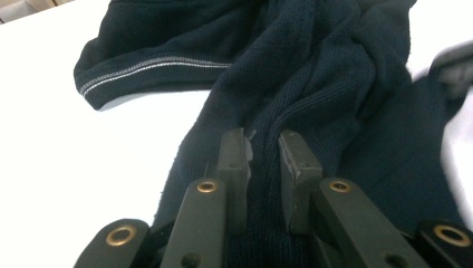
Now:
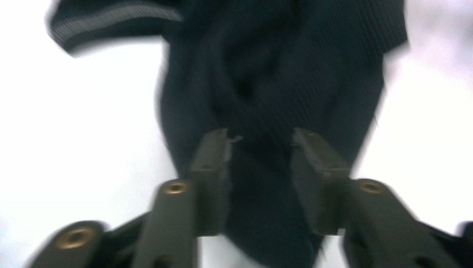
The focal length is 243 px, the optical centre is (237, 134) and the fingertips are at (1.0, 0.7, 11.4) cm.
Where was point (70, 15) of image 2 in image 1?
[99, 70]
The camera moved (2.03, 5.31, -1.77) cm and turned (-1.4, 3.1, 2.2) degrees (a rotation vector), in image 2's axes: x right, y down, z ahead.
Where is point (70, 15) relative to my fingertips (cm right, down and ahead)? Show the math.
Match in image 1: (99, 70)
Lens distortion: small
With the camera's turn undone = (99, 70) rotated by (1.4, -3.1, -2.2) degrees = (77, 67)
Parallax in y = 67 − 15 = 52 px
Pixels from centre = 67 − 134 = -67 px
Depth = (focal length × move down − pixels from centre × move ahead) ÷ parallax = (243 × 5.31 − (-67) × (-1.77)) ÷ 52 = (1290.33 − 118.59) ÷ 52 = 1171.74 ÷ 52 = 22.5 cm
Right of the camera ≈ -15.6 cm
Down from the camera ≈ -11.2 cm
Offset = (right, down, depth) − fingertips = (-15.6, -11.2, 22.5) − (1.0, 0.7, 11.4) = (-16.6, -11.9, 11.1) cm
Would the fingertips close on that exact spot? no
